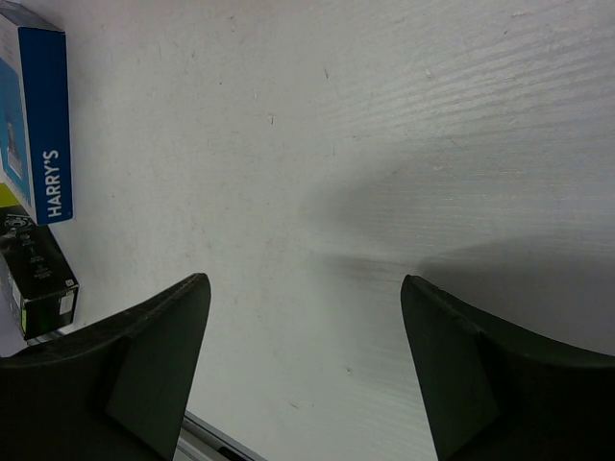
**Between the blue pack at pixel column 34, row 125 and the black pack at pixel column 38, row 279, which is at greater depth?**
black pack

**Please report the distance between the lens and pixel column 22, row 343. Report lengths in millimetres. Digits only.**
720

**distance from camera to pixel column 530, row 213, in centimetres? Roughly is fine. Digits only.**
12

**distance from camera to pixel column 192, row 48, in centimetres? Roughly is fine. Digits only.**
21

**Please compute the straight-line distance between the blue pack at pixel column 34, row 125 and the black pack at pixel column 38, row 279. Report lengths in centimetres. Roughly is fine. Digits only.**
18

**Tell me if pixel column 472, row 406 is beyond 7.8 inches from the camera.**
No.

